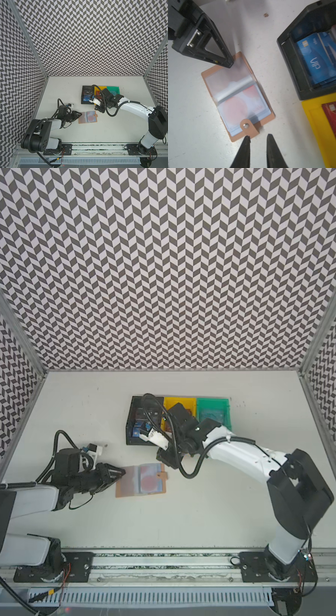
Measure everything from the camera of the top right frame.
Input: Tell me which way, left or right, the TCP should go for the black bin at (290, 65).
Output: Right
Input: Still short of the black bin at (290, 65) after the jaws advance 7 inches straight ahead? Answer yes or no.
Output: No
